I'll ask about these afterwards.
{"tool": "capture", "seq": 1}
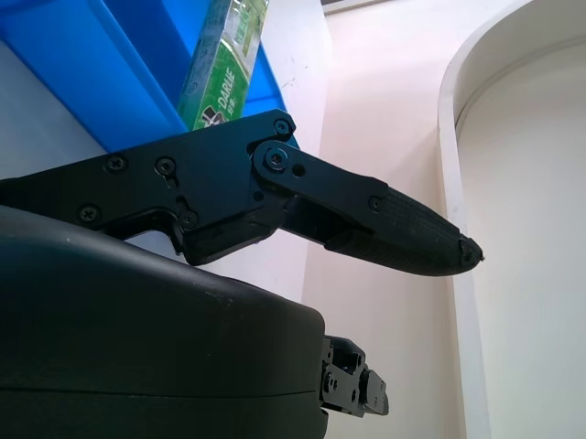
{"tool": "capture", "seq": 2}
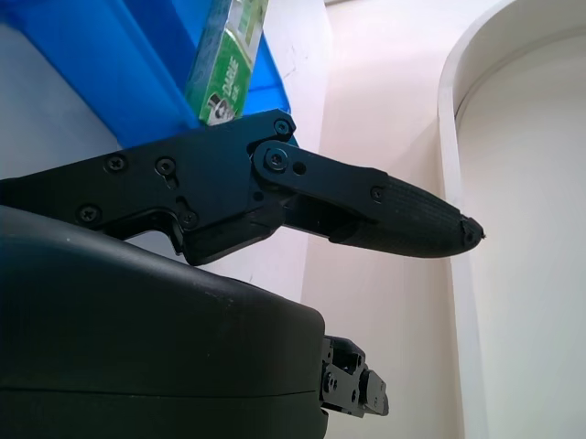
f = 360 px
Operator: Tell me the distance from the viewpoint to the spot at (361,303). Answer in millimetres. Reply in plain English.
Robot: Along the camera's viewing axis, the spot at (361,303) is 804 millimeters out.
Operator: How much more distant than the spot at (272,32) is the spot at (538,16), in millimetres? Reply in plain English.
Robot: Subtracting the depth of the spot at (272,32) from that of the spot at (538,16) gives 280 millimeters.
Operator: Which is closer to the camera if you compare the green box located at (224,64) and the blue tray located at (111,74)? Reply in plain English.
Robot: Of the green box located at (224,64) and the blue tray located at (111,74), the shallower in depth is the blue tray.
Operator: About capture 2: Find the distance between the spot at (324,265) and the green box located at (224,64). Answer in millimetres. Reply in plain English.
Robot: The distance separating the spot at (324,265) and the green box located at (224,64) is roughly 671 millimeters.
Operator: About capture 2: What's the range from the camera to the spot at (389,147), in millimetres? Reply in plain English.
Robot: The range from the camera to the spot at (389,147) is 945 millimeters.
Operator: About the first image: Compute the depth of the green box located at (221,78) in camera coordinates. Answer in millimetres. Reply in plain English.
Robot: The green box located at (221,78) appears at a camera distance of 235 millimeters.
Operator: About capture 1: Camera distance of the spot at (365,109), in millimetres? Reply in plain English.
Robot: The distance from the camera to the spot at (365,109) is 1008 millimeters.
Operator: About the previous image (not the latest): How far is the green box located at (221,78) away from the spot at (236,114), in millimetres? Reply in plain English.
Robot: The segment joining the green box located at (221,78) and the spot at (236,114) has a length of 25 millimeters.
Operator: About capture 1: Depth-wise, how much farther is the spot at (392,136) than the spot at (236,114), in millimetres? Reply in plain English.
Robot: The camera's distance to the spot at (392,136) is greater than its distance to the spot at (236,114) by 706 millimeters.
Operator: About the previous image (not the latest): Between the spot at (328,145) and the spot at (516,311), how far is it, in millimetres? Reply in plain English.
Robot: The straight-line distance between the spot at (516,311) and the spot at (328,145) is 606 millimeters.
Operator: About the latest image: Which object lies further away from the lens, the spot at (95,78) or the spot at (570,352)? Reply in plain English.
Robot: Given the spot at (95,78) and the spot at (570,352), the farther one from the lens is the spot at (570,352).
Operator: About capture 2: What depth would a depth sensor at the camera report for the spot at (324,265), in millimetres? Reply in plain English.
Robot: The estimated depth of the spot at (324,265) from the camera is 869 millimeters.
